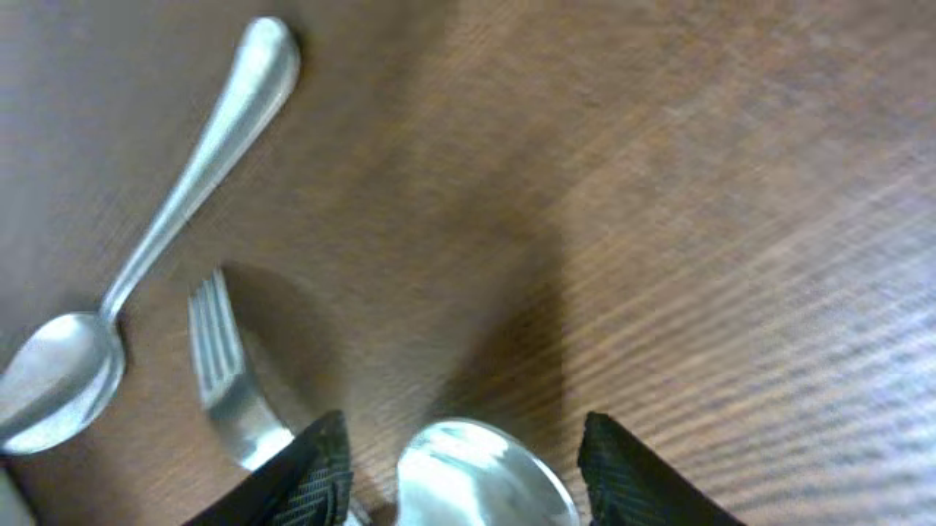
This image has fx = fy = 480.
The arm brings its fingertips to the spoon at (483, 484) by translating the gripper 0.5 centimeters right, 3.2 centimeters down and 1.5 centimeters forward.
